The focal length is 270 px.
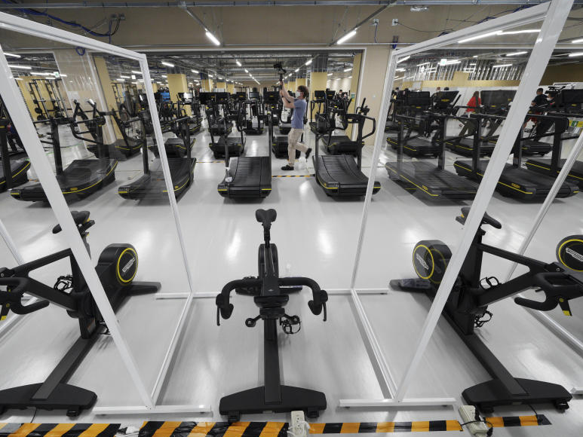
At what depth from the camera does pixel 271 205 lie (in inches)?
193

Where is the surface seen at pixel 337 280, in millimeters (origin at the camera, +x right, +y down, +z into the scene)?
(491, 690, 3038)

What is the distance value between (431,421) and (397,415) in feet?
0.67

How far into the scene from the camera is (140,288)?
8.84ft

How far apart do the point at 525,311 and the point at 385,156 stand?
6147 millimetres

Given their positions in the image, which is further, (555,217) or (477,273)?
(555,217)

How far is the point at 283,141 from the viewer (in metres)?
8.18

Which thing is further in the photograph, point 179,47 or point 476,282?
point 179,47

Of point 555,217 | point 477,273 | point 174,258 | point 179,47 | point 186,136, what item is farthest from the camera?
point 179,47

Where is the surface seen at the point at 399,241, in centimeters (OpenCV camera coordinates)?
(147, 32, 386)

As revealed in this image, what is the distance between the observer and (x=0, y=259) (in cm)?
319

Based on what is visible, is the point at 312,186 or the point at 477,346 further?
the point at 312,186

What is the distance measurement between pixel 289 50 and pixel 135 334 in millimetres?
9252

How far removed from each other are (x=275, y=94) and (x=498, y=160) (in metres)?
6.29

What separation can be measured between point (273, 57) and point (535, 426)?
18.4 meters

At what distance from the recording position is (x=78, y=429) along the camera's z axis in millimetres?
1639

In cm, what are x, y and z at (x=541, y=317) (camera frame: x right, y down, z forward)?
(229, 91, 268)

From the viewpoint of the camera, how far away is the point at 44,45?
7.53 meters

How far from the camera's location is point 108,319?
1.35 meters

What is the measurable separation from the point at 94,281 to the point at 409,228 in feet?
13.3

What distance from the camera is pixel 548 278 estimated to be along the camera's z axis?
164 centimetres

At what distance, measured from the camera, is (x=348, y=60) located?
16.4 metres

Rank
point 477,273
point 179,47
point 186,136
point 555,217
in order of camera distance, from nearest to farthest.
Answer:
point 477,273
point 555,217
point 186,136
point 179,47
